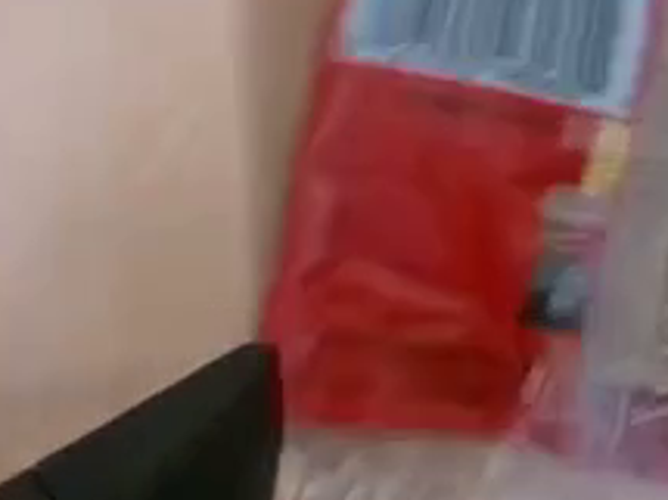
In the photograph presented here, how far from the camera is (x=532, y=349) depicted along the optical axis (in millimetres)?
134

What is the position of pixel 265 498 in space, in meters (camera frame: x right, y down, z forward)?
(-0.006, 0.025, 0.103)

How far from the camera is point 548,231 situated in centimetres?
13.2

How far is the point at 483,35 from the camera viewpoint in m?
0.130

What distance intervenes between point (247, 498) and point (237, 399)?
1.0 centimetres

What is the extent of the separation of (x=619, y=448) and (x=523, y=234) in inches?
1.34

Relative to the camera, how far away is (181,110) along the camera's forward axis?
0.446 feet

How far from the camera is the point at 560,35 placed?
0.131 m

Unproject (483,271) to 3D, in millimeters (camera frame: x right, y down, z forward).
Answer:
(20, 3, 132)

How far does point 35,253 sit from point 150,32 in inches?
1.26

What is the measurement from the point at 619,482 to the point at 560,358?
22mm

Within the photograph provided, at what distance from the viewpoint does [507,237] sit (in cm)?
13.2

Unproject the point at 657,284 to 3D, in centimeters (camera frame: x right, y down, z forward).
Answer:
(4.5, 0.5, 13.5)

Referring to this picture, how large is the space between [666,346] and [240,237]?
0.060 meters

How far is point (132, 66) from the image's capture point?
0.135 meters

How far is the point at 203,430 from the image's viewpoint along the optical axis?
8.6 centimetres

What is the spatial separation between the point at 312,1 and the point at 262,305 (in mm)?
42

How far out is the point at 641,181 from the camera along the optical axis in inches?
5.27
